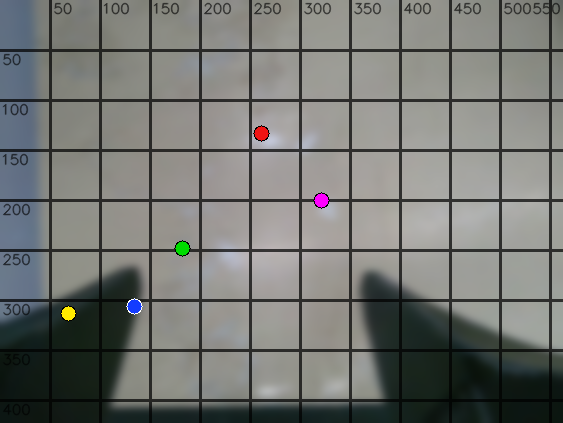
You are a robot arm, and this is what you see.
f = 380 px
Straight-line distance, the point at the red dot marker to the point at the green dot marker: 14.6 cm.
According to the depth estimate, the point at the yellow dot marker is 9.4 cm from the camera.
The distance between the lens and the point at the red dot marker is 39.3 cm.
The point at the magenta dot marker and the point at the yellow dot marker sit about 29.7 cm from each other.
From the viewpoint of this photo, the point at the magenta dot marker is 37.3 cm away.
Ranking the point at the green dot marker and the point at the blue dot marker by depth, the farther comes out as the point at the green dot marker.
